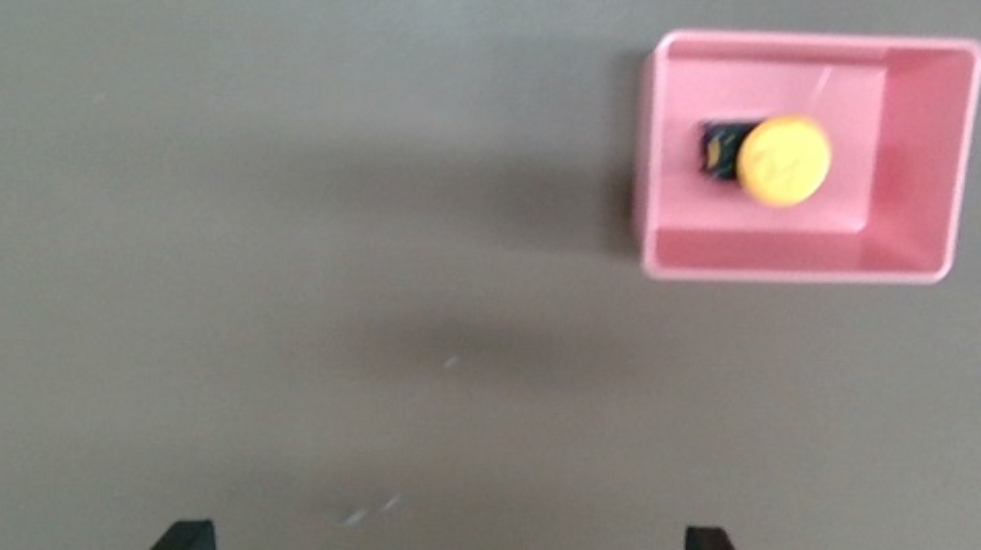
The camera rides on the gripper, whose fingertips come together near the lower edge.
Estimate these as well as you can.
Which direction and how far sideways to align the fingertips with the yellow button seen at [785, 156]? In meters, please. right: 0.131
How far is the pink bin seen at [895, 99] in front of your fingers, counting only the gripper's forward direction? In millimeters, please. 255
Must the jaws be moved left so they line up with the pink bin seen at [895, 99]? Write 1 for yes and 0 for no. 0
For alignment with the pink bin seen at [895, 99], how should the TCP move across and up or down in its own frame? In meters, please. right: 0.211, up: 0.112
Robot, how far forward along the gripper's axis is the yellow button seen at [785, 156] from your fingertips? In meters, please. 0.188
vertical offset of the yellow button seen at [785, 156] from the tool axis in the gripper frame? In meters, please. up: 0.082
